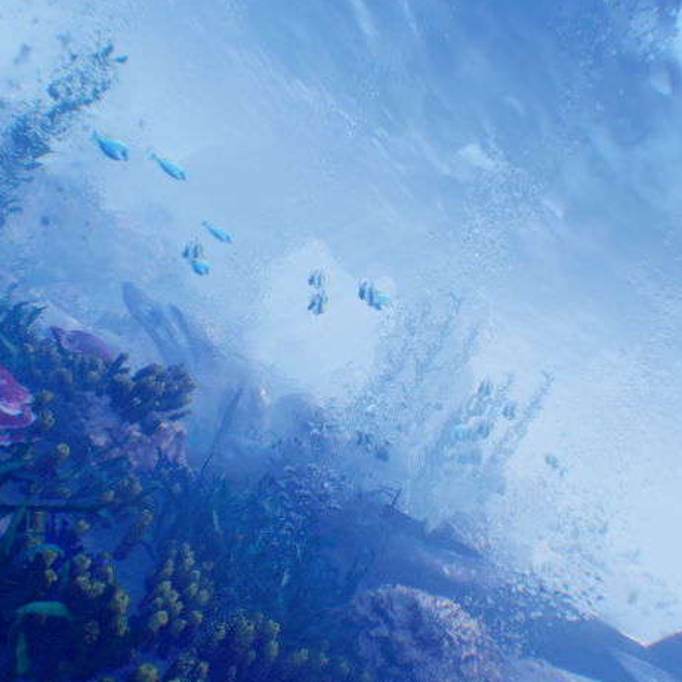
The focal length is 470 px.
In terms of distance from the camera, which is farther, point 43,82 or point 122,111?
point 43,82

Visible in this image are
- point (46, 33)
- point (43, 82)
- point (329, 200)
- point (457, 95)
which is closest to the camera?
point (457, 95)

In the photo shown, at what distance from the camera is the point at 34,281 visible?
13014 millimetres

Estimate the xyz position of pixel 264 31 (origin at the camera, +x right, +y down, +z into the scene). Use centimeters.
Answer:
(-309, -1271, 1954)

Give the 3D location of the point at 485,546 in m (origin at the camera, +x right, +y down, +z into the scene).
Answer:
(3.34, 4.68, 10.67)

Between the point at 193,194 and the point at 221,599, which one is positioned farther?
the point at 193,194

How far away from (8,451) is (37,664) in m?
2.55

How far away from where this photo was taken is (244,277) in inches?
1342

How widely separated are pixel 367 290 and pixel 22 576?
22.3ft

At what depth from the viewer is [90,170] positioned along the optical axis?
29.8 meters

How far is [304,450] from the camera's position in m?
14.1

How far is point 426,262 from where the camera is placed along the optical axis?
105 feet

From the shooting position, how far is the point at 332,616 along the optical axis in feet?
22.1

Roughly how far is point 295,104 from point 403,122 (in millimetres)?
7602

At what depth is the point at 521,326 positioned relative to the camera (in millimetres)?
33016

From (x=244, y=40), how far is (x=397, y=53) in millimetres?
9385

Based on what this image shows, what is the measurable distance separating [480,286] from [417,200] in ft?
29.0

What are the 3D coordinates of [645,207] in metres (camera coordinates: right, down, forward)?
(9.57, -4.18, 14.25)

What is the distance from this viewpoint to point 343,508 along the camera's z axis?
9038 millimetres

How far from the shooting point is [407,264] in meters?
31.6

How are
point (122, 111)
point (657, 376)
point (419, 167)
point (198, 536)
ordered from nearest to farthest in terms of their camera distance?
1. point (198, 536)
2. point (419, 167)
3. point (657, 376)
4. point (122, 111)

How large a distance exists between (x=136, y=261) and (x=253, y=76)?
11625 mm

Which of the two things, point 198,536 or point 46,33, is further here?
point 46,33
